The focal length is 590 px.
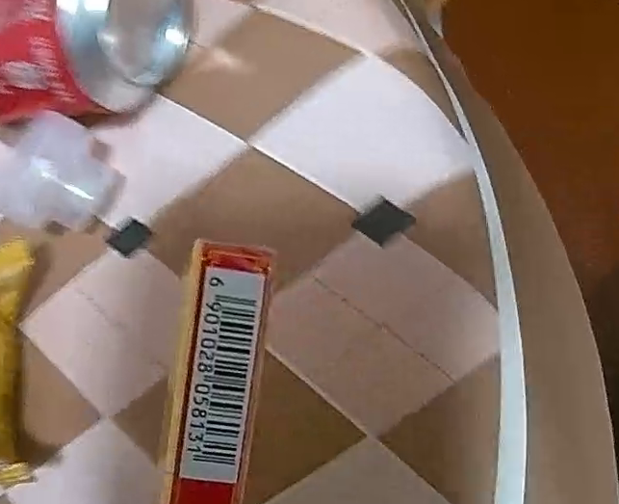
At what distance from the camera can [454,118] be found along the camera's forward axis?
186 mm

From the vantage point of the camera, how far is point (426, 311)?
0.518ft

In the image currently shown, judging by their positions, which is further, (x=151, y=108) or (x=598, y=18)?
(x=598, y=18)

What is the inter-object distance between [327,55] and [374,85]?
0.79 inches

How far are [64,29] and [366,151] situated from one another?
0.095 metres

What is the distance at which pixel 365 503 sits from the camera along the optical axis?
0.145 m

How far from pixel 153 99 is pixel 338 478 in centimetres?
14.2

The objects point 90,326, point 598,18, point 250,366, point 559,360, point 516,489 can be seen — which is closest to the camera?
point 250,366

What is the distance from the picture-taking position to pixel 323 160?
0.589 ft

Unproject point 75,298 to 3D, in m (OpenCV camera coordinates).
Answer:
(-0.077, 0.014, 0.187)

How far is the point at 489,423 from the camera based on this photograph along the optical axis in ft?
0.474

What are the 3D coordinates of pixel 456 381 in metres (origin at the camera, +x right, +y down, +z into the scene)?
(0.039, 0.032, 0.150)

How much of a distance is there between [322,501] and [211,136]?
0.119 meters

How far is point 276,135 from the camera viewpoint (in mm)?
186

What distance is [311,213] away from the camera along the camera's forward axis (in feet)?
0.574

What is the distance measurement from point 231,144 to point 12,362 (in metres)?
0.103

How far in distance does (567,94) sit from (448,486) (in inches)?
24.16

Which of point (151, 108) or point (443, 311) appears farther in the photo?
point (151, 108)

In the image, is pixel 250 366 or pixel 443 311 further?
pixel 443 311

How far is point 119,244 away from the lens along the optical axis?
18.9 centimetres

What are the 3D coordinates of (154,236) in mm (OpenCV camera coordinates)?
(-49, -5, 186)

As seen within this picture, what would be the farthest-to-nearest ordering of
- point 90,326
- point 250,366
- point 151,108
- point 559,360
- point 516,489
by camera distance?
point 151,108 → point 90,326 → point 559,360 → point 516,489 → point 250,366

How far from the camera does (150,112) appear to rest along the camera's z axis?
20.3 centimetres
